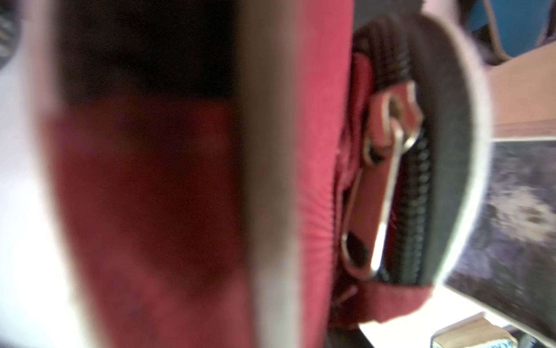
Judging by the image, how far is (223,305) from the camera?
7.3cm

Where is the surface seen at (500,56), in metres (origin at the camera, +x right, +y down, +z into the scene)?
(0.263, -0.127, 0.229)

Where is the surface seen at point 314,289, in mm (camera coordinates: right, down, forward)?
(13, 41, 71)

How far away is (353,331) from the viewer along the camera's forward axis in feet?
0.227

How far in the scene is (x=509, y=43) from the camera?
228mm

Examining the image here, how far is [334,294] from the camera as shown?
2.93 inches

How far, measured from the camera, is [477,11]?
22.6cm

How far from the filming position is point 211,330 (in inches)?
2.70

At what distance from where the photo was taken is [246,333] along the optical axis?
0.224 feet

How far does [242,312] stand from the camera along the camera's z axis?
7.2 cm

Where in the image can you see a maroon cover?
(318, 120)
